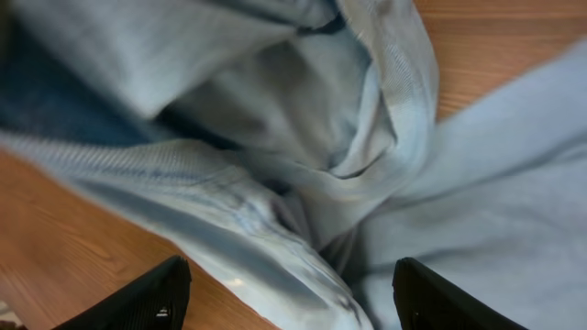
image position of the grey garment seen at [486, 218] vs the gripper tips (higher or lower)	Higher
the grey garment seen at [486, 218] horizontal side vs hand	Right
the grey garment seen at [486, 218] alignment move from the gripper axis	15.1 cm to the right; 6.3 cm down
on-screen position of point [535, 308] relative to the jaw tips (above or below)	Below
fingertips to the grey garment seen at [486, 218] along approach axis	12.0 cm
